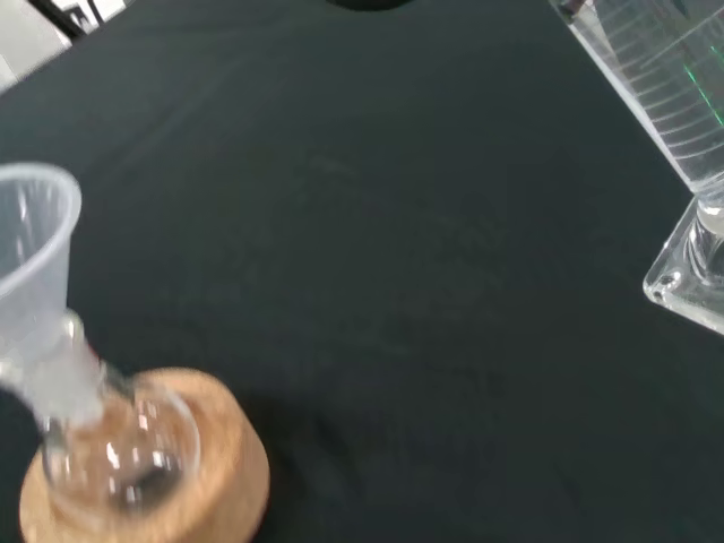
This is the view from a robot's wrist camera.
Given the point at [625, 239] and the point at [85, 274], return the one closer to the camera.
the point at [625, 239]
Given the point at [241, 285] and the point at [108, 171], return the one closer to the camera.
the point at [241, 285]
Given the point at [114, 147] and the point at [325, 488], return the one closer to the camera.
the point at [325, 488]
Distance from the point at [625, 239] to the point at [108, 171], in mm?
~327 mm
